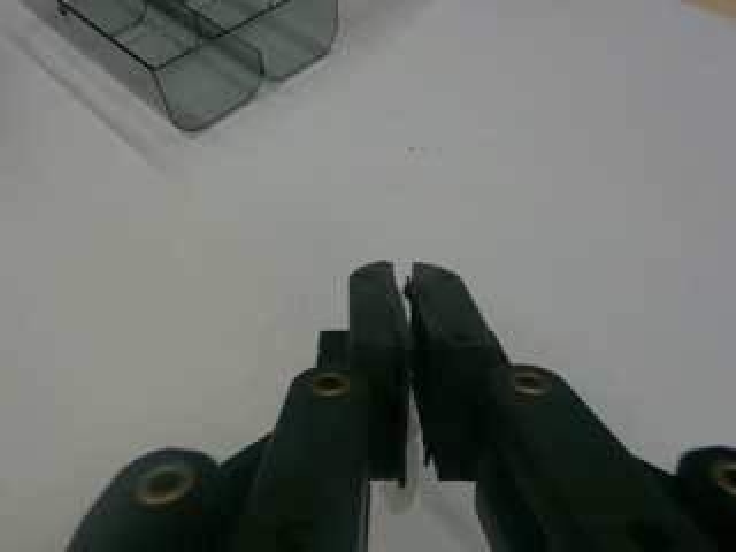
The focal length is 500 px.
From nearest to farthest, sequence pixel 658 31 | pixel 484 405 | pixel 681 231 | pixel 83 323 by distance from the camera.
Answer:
pixel 484 405 → pixel 83 323 → pixel 681 231 → pixel 658 31

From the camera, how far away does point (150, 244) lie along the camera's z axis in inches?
9.09

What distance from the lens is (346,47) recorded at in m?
0.32

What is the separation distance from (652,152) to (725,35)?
13.2cm

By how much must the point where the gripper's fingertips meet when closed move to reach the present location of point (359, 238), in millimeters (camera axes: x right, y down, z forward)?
(-10, -24, 120)

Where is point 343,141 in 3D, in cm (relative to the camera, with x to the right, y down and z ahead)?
(-1.3, -7.2, 26.8)

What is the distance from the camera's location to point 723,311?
21.1 centimetres

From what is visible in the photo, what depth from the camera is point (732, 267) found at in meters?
0.22

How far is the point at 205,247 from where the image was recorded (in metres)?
0.23

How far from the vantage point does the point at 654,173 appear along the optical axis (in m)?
0.25

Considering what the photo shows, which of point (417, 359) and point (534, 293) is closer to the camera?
point (417, 359)

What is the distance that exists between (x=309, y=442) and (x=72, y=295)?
0.20 meters

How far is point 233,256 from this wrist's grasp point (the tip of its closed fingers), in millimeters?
134

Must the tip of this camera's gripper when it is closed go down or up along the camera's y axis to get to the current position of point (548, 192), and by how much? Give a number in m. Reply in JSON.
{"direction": "up", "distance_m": 0.048}

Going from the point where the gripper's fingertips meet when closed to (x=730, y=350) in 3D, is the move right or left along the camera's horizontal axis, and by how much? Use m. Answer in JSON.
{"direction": "right", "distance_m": 0.138}

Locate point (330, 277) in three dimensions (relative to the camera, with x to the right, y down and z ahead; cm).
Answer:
(-1.7, 0.0, 22.0)

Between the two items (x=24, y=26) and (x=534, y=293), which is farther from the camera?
(x=24, y=26)

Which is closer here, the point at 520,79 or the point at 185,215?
the point at 185,215

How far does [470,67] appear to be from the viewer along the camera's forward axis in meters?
0.30

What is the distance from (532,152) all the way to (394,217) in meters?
0.09

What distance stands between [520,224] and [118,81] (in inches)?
9.86

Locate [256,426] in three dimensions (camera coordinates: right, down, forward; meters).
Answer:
(-0.041, 0.056, 0.184)

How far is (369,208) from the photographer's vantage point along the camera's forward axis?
24.2 centimetres

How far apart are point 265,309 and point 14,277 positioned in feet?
0.39

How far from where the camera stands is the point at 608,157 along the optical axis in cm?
26.0

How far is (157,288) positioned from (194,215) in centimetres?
4.3

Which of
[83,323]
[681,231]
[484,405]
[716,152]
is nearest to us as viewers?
[484,405]
